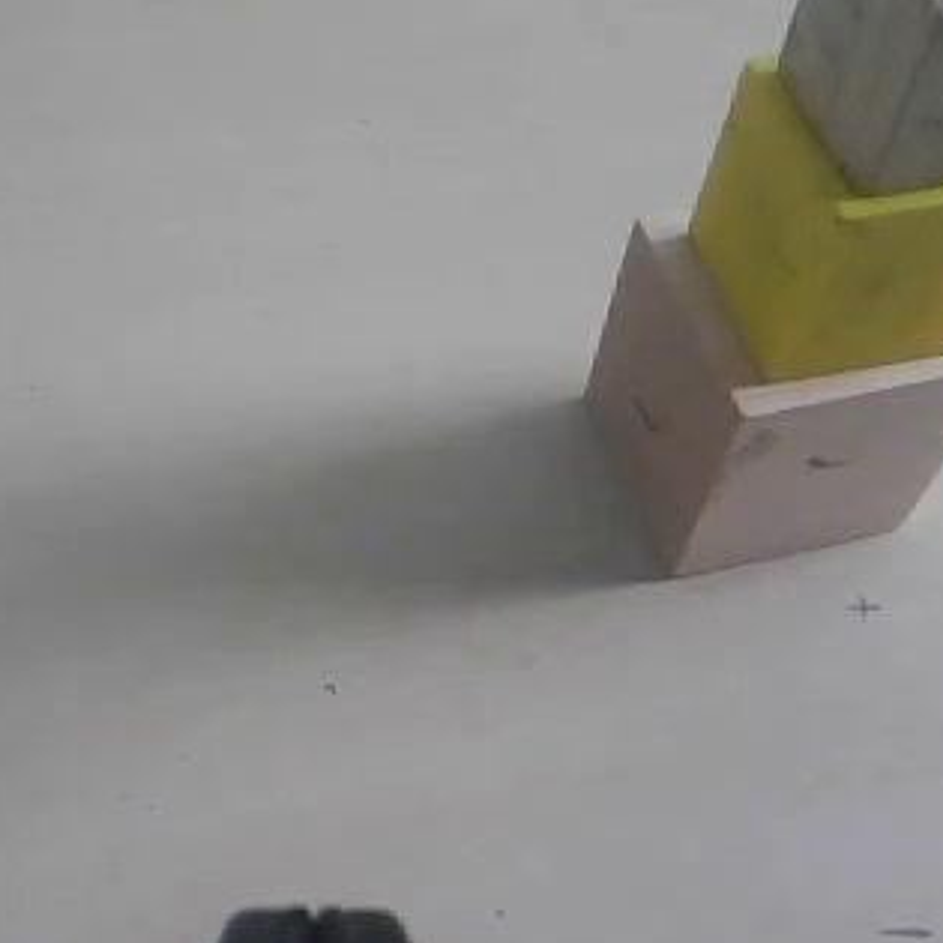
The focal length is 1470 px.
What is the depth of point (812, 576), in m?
0.47
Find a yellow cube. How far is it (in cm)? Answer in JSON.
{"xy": [839, 282], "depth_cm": 37.3}
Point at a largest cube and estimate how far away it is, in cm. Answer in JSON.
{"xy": [752, 471], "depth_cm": 42.1}
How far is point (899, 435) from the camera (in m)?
0.42
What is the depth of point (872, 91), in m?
0.34
